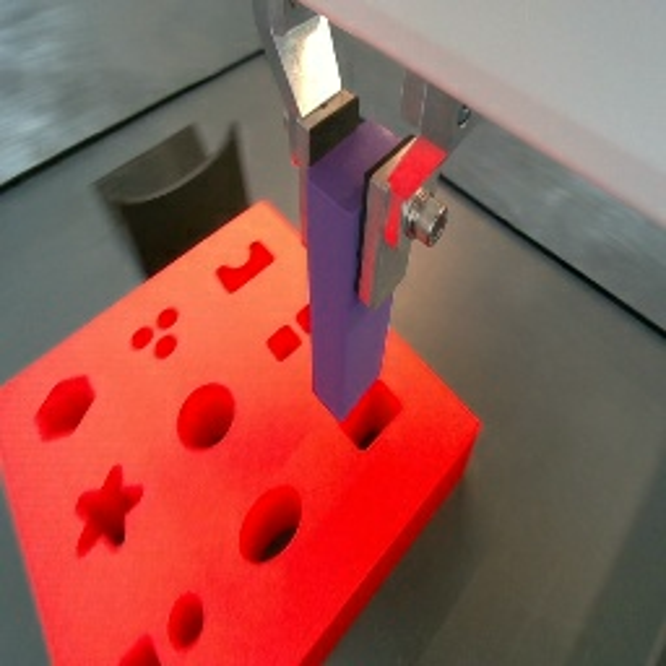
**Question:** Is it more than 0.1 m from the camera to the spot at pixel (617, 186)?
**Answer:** nope

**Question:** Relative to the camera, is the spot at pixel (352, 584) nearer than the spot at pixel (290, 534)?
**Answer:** yep

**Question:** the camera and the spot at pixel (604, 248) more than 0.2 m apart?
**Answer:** yep

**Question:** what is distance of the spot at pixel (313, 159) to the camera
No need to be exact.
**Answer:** ~0.13 m

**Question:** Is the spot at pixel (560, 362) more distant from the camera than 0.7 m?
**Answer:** nope

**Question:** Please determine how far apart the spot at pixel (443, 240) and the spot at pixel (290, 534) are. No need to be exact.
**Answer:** ~0.25 m

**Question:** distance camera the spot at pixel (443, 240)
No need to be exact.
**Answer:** ~0.39 m

